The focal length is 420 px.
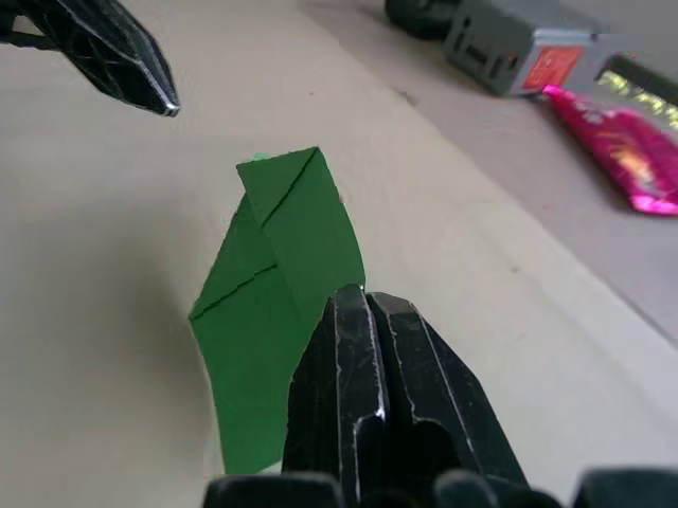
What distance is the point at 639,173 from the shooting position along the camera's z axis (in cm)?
35.1

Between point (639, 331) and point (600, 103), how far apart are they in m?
0.329

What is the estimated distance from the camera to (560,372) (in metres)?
0.207

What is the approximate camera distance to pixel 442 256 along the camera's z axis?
9.71 inches

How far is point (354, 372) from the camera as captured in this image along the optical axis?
6.3 cm

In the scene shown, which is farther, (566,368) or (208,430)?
(566,368)

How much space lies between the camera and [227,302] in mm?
154

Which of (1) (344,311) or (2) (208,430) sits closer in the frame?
(1) (344,311)

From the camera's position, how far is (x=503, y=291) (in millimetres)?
238

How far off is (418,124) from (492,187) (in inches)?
3.40

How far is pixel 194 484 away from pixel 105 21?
0.171 metres

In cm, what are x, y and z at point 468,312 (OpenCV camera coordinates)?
(6.9, 3.3, 22.2)

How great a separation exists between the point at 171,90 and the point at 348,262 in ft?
0.335

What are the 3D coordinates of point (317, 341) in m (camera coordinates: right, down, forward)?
(-0.004, 0.016, 0.074)

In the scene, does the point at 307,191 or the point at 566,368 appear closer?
the point at 307,191

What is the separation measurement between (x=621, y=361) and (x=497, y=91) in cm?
30.3

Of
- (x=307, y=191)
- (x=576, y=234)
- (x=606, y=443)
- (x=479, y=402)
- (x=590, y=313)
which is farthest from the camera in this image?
(x=576, y=234)

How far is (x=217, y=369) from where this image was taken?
6.33 inches

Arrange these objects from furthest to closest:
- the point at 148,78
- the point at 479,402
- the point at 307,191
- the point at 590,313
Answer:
the point at 590,313, the point at 148,78, the point at 307,191, the point at 479,402

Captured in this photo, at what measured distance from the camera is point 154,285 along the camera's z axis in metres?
0.192

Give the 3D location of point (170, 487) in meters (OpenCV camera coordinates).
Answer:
(-0.058, 0.080, 0.140)

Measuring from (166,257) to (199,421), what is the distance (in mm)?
85

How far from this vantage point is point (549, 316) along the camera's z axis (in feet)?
0.761
